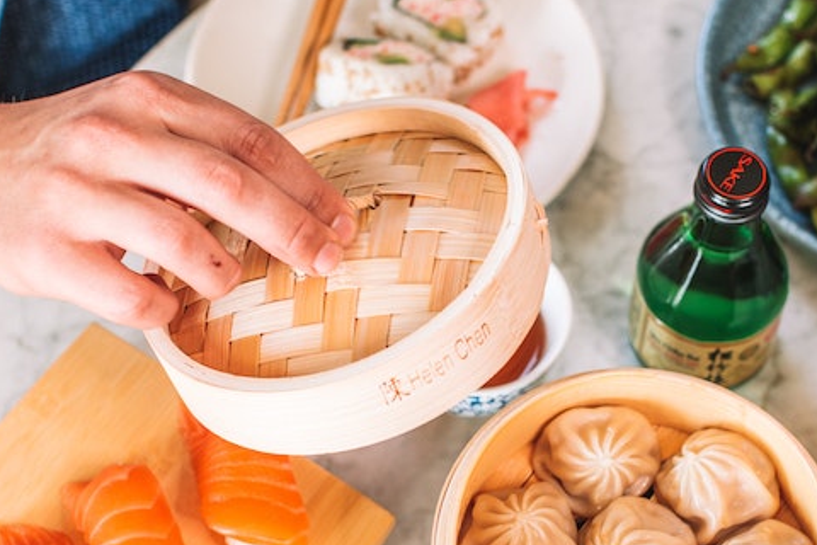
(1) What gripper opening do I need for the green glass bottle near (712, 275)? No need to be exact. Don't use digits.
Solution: six centimetres
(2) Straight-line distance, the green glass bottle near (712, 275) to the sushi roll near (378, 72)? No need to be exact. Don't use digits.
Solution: nineteen centimetres
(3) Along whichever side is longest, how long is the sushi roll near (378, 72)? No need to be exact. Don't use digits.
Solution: six centimetres
